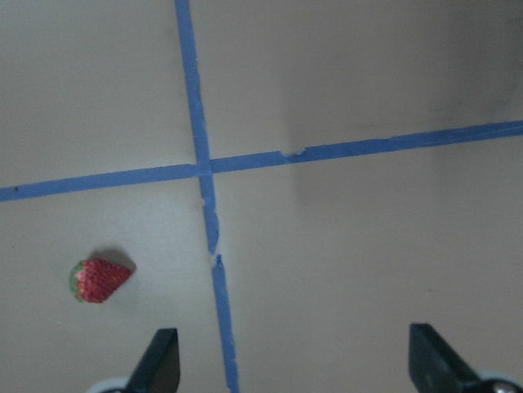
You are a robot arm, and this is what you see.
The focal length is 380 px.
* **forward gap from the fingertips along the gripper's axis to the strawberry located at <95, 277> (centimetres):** 9.4
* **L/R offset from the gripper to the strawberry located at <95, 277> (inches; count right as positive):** -5.0
